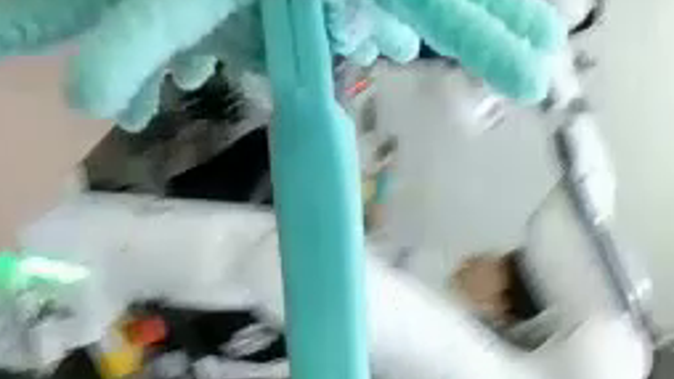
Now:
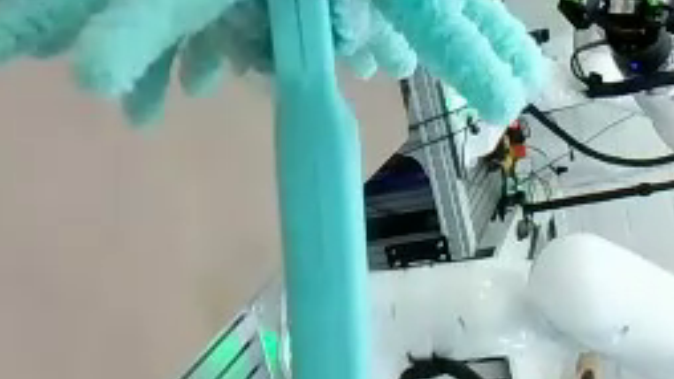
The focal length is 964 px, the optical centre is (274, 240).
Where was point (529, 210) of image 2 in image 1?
hidden
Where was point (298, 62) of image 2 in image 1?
moved
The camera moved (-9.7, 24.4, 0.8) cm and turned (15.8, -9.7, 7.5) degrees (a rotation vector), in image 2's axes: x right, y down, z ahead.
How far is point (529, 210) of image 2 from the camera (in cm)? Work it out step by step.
In image 1: hidden, so can't triangulate
Depth by eye ≈ 274.5 cm
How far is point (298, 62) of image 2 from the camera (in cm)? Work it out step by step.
In image 1: it moved, so can't triangulate
Depth by eye ≈ 10.6 cm
